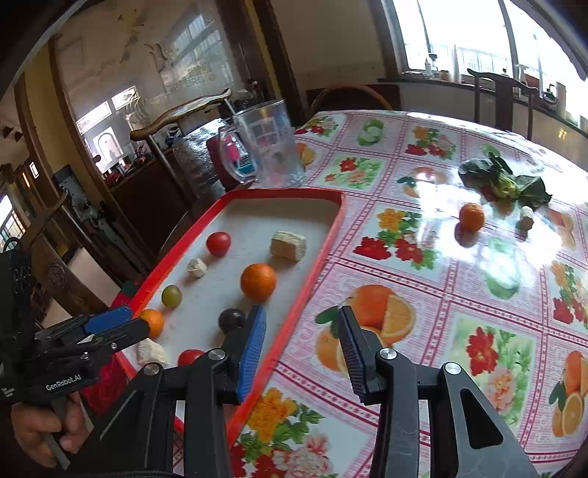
Relative to the camera, the spot at pixel <199, 118> sits at a depth of 65.1 centimetres.
Comparing the spot at pixel <276, 332> and the spot at pixel <431, 400>, the more distant object is the spot at pixel <276, 332>.
The straight-line distance between the spot at pixel <383, 301> and the spot at pixel <276, 332> is 9.8 centimetres.
The estimated depth of the spot at pixel <383, 301> from the camera is 18.8 centimetres.
From the camera, the spot at pixel <407, 250> is more distant than the spot at pixel <208, 370> by 15.3 centimetres.
The distance from the spot at pixel <346, 88> to the spot at pixel <407, 250> is 168.7 centimetres.
Judging by eye, the spot at pixel <346, 88> is 134.3 centimetres from the camera.
The spot at pixel <199, 118> and the spot at pixel <208, 370> sit about 85.1 centimetres from each other.
